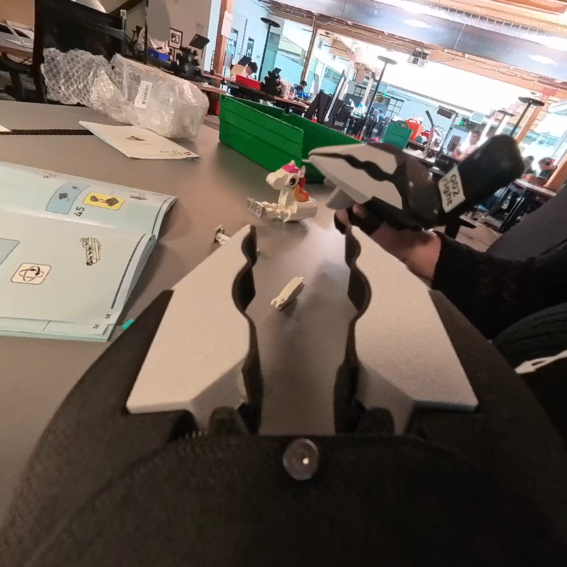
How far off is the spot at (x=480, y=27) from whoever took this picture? Approximately 4010 millimeters
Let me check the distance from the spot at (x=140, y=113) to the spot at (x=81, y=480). Approximately 671 millimeters
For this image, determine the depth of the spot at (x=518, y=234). Approximately 882 millimeters
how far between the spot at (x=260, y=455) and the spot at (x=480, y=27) Approximately 6452 millimeters
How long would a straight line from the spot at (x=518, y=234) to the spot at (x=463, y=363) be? Approximately 1099 millimeters
